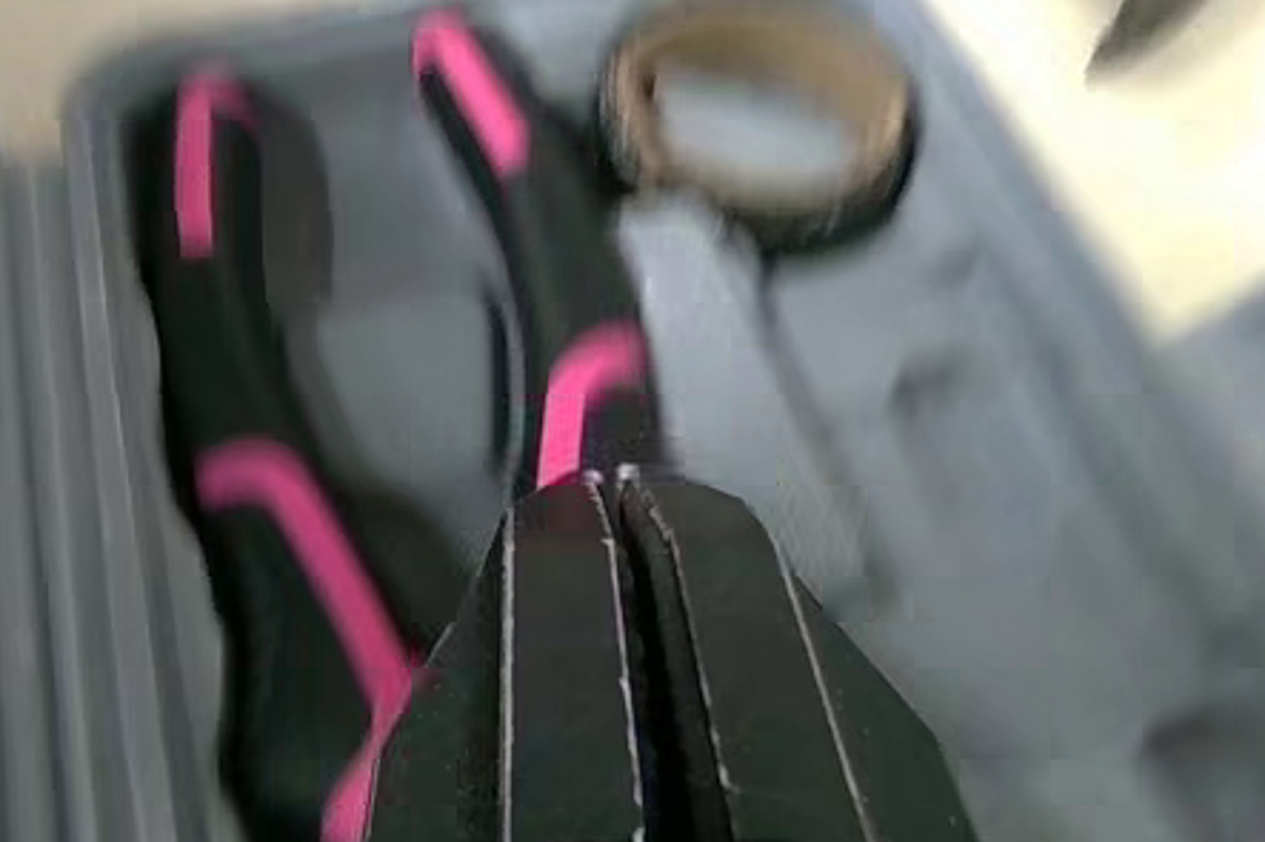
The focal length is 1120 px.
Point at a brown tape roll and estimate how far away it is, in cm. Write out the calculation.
Location: (798, 41)
Edge pixels: (620, 40), (902, 178)
Size in pixels = √((902 - 620)² + (178 - 40)²) = 314 px
True size ≈ 4.2 cm
Depth = focal length × true size / size in pixels = 1120 × 4.2 / 314 = 15.0 cm
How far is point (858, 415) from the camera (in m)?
0.14
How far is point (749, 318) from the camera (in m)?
0.14
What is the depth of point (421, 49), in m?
0.15
